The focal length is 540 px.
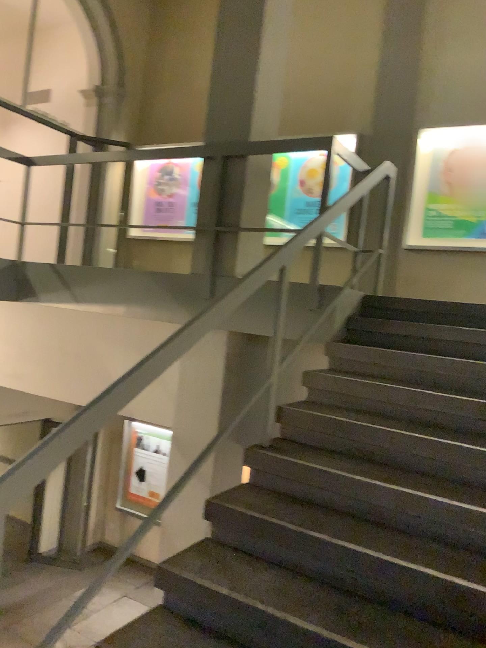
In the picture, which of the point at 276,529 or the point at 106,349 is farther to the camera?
the point at 106,349

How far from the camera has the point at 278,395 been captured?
3.70m

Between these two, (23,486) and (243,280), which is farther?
(243,280)

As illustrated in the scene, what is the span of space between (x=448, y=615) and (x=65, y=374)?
3.80 meters

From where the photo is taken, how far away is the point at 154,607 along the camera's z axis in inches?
72.7

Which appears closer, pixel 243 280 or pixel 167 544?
pixel 243 280

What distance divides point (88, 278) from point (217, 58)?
1922 mm

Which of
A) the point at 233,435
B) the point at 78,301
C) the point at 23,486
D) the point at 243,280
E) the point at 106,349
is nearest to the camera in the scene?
the point at 23,486

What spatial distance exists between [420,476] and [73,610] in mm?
1413

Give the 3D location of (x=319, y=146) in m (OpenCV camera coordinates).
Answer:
(0.49, -1.09, 3.46)

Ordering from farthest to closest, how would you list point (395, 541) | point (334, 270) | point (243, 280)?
point (334, 270) → point (243, 280) → point (395, 541)

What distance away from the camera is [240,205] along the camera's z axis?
12.1 feet

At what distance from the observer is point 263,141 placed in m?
3.58

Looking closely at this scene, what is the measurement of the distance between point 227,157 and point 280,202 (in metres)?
0.49

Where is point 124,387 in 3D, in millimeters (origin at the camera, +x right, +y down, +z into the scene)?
(-352, 210, 1609)

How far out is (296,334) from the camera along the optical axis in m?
3.29

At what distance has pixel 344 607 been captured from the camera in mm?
1778

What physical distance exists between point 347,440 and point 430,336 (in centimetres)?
99

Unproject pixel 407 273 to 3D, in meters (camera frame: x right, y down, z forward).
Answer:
(1.16, -0.30, 3.78)

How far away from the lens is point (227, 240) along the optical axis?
3.74m

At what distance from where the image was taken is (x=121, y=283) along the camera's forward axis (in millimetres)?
4133

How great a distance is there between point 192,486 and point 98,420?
7.44 ft

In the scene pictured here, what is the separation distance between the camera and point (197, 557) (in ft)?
6.61
